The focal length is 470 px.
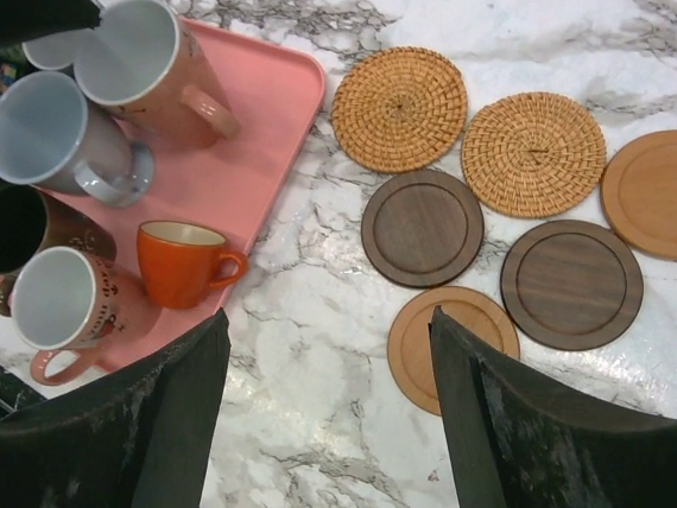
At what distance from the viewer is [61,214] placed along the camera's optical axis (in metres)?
0.34

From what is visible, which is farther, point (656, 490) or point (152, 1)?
point (152, 1)

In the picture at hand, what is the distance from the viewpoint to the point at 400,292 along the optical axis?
34.3 centimetres

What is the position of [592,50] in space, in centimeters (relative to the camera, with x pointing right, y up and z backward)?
(19.0, 15.3, -34.5)

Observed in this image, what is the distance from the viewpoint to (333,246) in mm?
363

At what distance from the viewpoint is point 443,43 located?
377 millimetres

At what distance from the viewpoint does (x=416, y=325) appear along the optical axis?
1.080 ft

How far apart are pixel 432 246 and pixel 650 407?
174mm

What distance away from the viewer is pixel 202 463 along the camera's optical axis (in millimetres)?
120

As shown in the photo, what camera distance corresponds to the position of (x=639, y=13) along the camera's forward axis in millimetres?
343

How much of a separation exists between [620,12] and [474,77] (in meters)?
0.12

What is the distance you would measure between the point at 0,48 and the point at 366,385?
300 millimetres

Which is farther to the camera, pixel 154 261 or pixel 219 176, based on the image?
pixel 219 176

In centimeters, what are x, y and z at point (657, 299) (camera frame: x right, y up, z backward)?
(21.0, -3.0, -30.0)

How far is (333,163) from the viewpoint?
378mm

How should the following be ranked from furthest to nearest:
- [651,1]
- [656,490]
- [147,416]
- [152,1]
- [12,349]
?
[12,349] > [651,1] > [152,1] > [147,416] > [656,490]

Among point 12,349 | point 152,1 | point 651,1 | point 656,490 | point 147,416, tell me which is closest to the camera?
point 656,490

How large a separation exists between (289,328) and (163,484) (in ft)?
0.86

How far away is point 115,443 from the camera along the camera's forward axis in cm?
7.7

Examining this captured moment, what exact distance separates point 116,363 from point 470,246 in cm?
29.9

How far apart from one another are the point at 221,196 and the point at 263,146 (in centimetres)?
5.4

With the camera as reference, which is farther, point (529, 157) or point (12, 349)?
point (12, 349)

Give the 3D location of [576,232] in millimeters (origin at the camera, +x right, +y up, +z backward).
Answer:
(163, 15, -316)
